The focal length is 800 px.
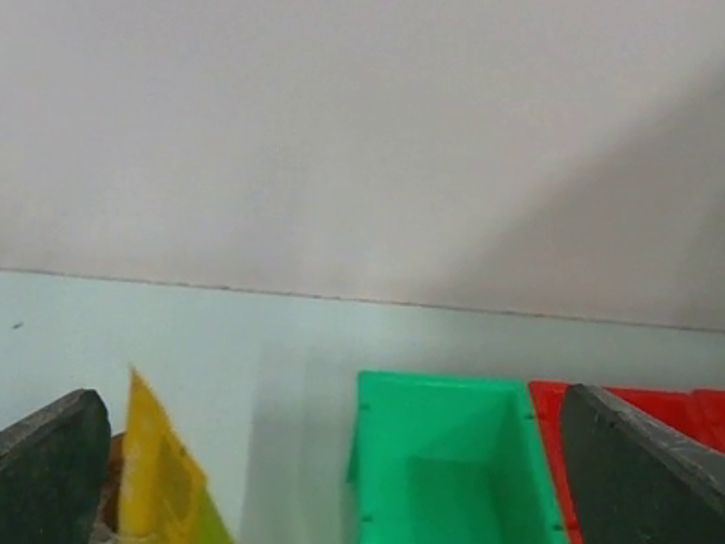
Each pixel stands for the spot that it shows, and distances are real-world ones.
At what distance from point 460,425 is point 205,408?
197 millimetres

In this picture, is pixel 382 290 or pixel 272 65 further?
pixel 382 290

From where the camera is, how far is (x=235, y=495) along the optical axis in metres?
0.549

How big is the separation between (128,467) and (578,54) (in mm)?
451

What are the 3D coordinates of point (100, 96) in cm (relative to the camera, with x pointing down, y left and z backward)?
(-14.1, 21.2, -64.1)

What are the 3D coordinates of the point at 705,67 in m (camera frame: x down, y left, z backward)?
(-0.160, -0.268, -0.634)

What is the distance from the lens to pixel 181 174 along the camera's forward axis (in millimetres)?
682

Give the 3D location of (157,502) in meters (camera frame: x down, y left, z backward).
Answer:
(0.122, 0.108, -0.410)

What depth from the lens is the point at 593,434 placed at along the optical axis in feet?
0.429

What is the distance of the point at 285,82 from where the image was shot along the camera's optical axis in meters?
0.636

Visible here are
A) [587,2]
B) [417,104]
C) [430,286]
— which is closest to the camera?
[587,2]

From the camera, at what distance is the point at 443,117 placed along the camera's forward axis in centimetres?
65.4

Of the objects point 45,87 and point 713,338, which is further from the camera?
point 713,338

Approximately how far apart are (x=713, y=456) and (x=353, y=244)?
62.1 cm

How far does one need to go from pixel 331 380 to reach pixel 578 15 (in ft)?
1.126

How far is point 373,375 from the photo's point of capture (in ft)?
1.800

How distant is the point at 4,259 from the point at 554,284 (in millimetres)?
514

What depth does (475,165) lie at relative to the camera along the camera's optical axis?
679 millimetres

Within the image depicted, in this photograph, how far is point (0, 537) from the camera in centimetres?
10.0

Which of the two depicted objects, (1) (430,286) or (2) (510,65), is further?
(1) (430,286)

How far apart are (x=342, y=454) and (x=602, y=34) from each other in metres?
0.376

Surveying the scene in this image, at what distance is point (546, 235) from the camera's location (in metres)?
0.721

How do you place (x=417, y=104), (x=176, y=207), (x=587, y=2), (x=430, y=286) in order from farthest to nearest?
1. (x=430, y=286)
2. (x=176, y=207)
3. (x=417, y=104)
4. (x=587, y=2)
